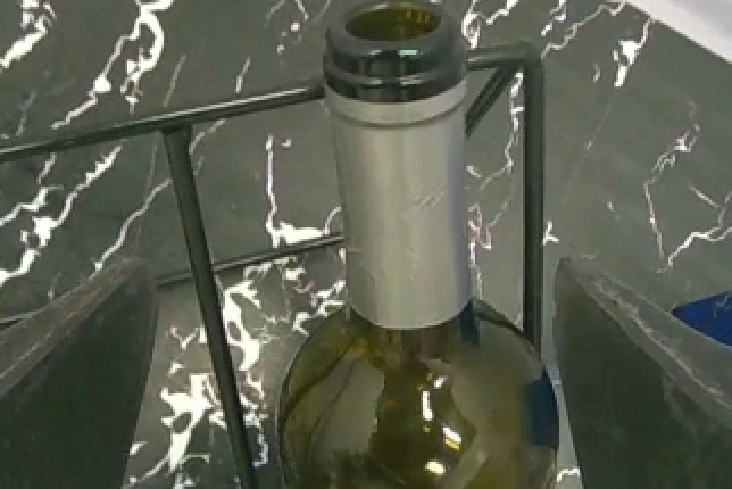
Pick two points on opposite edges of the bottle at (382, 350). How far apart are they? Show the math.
True size ≈ 6.0 cm
Endpoints: (298, 350), (535, 350)
Apparent size = 535 − 298 = 237 px
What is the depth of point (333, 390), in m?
0.21
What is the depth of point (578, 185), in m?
0.42
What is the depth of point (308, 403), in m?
0.22
